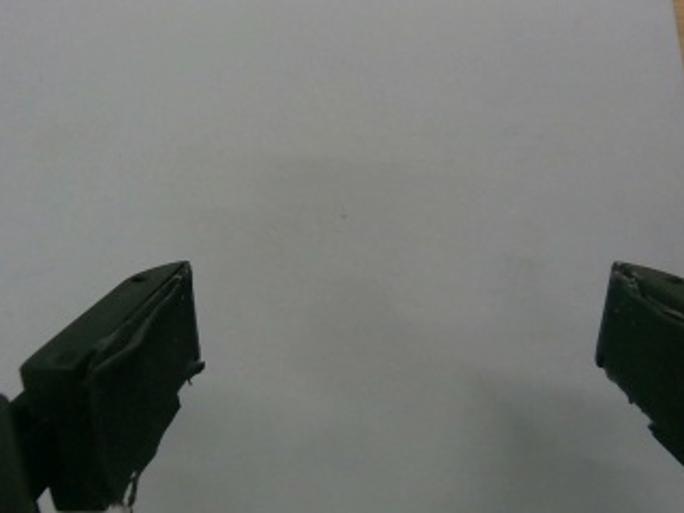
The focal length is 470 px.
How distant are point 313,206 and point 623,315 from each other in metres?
0.106

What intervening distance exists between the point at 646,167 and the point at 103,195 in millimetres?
199

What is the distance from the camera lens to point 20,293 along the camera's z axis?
15.5 cm

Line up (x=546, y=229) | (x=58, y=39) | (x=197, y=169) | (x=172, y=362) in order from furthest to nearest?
(x=58, y=39) > (x=197, y=169) > (x=546, y=229) > (x=172, y=362)

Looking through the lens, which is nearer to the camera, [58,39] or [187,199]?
[187,199]

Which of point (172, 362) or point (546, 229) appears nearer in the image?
point (172, 362)

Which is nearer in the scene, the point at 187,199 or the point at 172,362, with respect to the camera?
the point at 172,362

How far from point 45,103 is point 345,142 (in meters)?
0.130

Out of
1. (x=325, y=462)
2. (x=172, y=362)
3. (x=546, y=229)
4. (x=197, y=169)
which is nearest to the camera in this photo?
(x=172, y=362)

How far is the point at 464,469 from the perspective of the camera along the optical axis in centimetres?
12.2

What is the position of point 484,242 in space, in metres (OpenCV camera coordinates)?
(0.048, -0.005, 0.155)

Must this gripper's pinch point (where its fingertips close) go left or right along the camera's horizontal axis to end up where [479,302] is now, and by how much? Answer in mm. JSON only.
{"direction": "right", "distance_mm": 31}

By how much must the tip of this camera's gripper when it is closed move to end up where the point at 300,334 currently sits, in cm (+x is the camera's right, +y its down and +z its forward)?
(-2.5, 1.7, 3.1)

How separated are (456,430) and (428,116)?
0.117 m

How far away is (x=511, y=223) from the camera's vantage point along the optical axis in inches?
6.21

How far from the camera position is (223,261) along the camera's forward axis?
0.514 feet

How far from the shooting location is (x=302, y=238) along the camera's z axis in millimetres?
159

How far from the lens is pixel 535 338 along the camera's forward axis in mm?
138

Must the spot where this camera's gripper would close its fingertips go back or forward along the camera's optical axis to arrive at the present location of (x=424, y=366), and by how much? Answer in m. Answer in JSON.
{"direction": "forward", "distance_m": 0.024}

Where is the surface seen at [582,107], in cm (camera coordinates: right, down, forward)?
(9.6, -5.9, 18.1)

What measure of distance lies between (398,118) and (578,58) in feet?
0.279

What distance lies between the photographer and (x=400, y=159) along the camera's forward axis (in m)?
0.173

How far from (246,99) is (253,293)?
0.289 ft

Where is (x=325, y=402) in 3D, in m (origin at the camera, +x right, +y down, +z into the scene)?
(-0.004, 0.042, 0.133)

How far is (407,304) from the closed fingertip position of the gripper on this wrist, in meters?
0.036

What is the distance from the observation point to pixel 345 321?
14.4 centimetres

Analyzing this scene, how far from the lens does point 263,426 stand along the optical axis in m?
0.130
